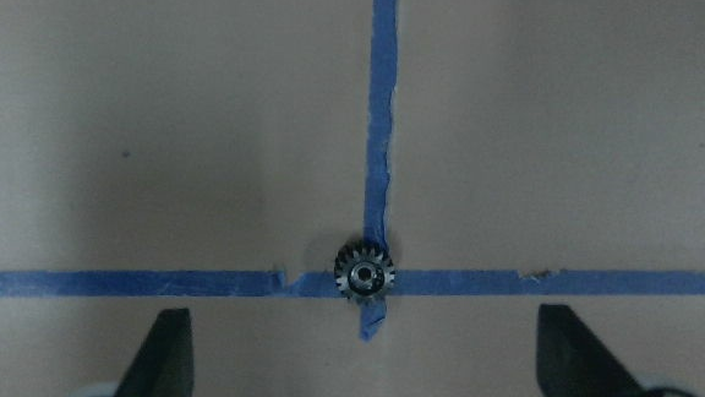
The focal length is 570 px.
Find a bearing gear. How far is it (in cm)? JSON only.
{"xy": [364, 265], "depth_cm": 20.5}
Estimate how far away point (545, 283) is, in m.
0.217
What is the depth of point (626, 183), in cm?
21.5
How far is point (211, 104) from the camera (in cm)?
20.6
